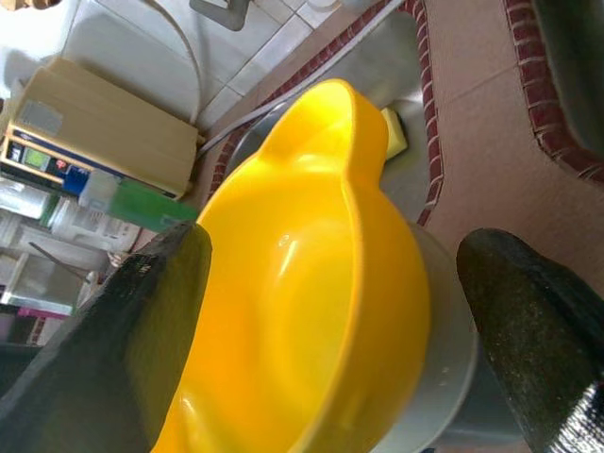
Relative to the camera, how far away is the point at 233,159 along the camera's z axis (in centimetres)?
65.8

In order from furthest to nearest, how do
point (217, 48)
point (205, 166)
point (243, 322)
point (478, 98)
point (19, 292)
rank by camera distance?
point (19, 292), point (205, 166), point (217, 48), point (478, 98), point (243, 322)

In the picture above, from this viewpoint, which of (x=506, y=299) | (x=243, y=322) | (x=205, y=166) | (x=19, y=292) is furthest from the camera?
(x=19, y=292)

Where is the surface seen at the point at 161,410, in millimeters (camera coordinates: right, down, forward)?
(-27, 36, 72)

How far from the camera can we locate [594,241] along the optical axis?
0.190 meters

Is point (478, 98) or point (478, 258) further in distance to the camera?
point (478, 98)

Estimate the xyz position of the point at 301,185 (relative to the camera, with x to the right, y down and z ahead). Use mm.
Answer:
(-1, -13, 147)

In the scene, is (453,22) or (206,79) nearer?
(453,22)

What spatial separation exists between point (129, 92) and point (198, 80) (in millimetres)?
155

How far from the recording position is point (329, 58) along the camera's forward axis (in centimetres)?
49.7

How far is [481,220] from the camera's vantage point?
242 millimetres

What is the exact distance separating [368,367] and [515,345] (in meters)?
0.030

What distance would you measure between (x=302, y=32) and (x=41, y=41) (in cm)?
43.9

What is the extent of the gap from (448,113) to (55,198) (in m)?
0.845

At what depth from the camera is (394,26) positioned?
42.9cm

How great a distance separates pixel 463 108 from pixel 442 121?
0.061 feet

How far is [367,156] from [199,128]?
0.729 metres

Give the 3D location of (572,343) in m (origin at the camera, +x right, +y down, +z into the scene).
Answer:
(0.044, 0.020, 0.062)

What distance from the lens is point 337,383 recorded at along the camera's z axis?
2.92 inches

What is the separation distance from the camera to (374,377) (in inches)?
3.16

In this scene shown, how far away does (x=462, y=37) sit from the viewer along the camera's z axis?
31.5 centimetres

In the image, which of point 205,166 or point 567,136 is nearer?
point 567,136

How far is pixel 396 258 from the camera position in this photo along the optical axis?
0.300 feet
